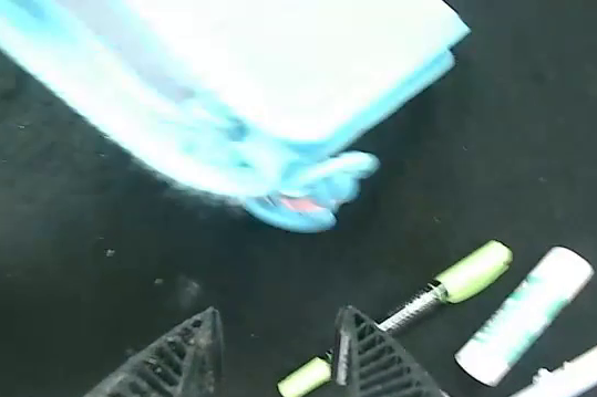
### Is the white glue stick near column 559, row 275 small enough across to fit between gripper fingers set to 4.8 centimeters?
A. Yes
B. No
A

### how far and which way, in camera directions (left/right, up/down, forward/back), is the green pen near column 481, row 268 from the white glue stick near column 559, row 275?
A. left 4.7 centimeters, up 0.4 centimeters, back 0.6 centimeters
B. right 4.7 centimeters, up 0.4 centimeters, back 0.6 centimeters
A

